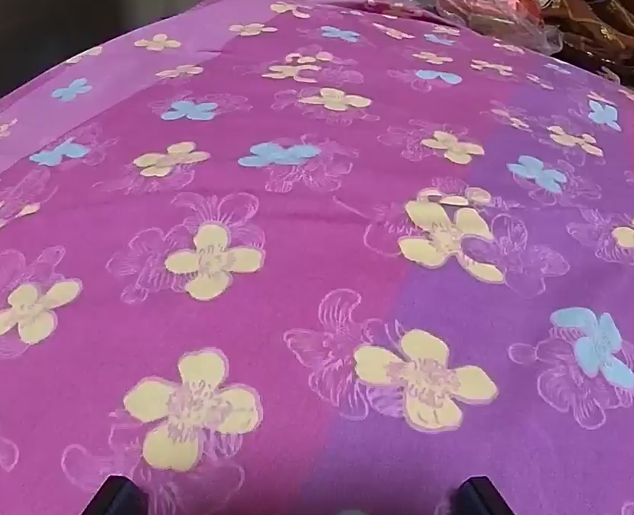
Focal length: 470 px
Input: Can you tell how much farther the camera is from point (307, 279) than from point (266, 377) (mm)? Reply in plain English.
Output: Roughly 33 millimeters.
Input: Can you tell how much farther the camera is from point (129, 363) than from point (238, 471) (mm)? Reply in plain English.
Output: Roughly 25 millimeters.
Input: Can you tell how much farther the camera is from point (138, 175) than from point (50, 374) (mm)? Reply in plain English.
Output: Roughly 91 millimeters.
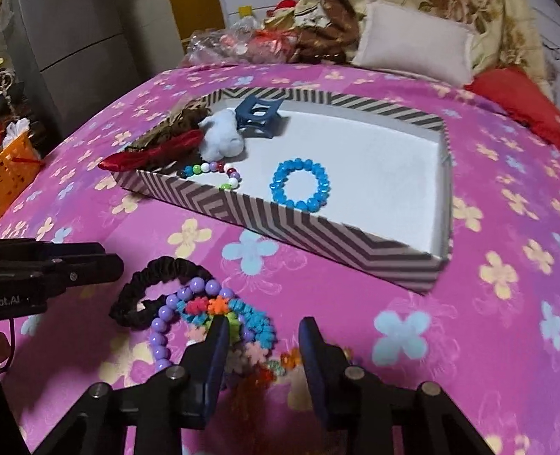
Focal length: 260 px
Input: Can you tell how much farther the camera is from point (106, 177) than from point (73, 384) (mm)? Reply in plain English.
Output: Roughly 187 millimeters.
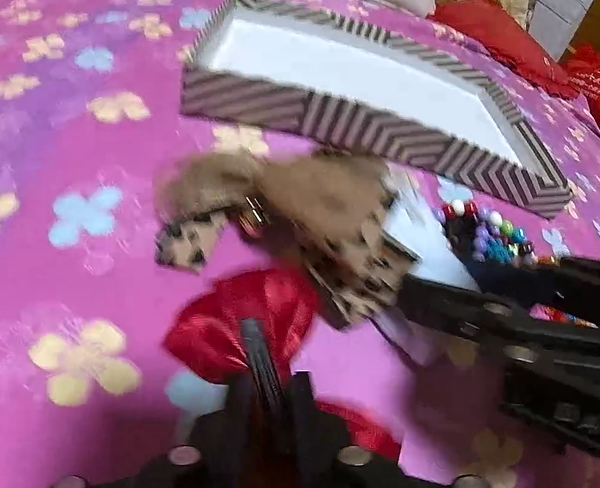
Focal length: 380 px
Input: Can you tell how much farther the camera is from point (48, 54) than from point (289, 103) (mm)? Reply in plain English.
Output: Roughly 35 millimeters.
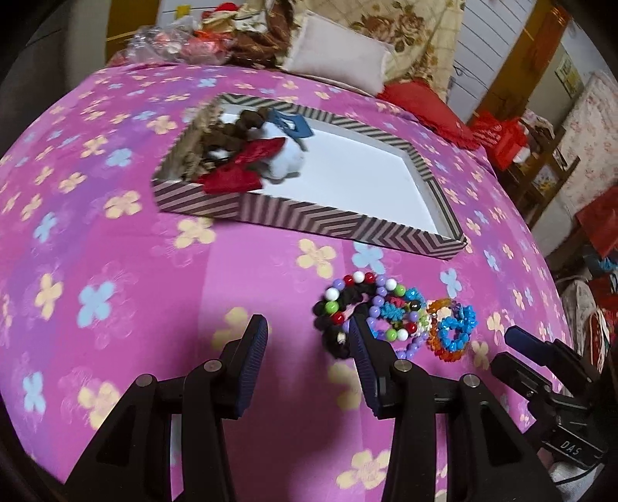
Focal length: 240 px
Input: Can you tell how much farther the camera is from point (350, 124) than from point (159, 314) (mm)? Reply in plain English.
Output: Roughly 191 millimeters.
